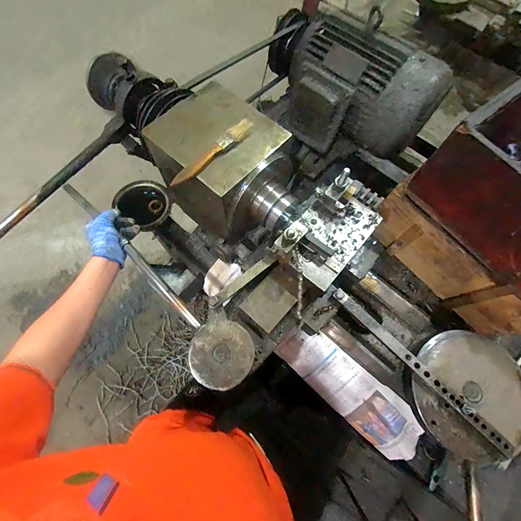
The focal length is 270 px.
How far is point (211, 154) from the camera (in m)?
0.373
